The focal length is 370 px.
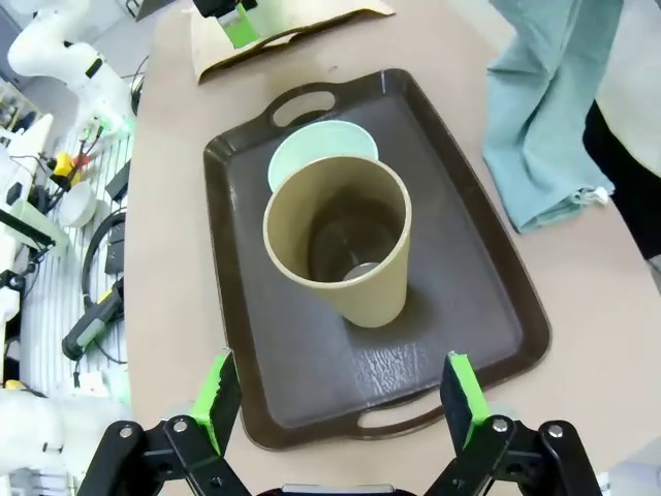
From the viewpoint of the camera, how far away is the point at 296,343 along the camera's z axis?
354mm

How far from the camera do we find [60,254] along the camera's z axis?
0.708 metres

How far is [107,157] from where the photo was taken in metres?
0.807

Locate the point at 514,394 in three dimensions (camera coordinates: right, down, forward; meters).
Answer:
(0.158, 0.121, 0.289)

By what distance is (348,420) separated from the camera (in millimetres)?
313

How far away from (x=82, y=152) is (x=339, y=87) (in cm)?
72.3

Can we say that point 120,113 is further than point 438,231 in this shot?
Yes

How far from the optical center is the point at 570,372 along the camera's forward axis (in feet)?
0.925

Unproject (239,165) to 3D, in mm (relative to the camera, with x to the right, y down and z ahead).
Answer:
(-124, -117, 463)

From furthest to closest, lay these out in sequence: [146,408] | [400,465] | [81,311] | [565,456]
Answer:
1. [81,311]
2. [146,408]
3. [400,465]
4. [565,456]

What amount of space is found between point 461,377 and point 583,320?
26.6 cm

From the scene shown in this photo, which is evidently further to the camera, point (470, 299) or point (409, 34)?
point (409, 34)

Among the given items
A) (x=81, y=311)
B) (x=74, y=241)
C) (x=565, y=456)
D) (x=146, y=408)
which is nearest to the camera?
(x=565, y=456)

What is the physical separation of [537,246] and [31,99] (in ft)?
16.183

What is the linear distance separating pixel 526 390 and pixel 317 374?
19.2 cm

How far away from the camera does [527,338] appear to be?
29.8cm

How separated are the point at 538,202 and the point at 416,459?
26.6cm

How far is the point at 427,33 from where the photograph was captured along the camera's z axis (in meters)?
0.489

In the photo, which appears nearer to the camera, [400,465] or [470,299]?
[400,465]

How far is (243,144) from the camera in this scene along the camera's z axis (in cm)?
47.2

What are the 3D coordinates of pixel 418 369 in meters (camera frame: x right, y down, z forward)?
(0.074, 0.101, 0.318)

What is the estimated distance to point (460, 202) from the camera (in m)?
0.368

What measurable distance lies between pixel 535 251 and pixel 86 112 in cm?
100.9
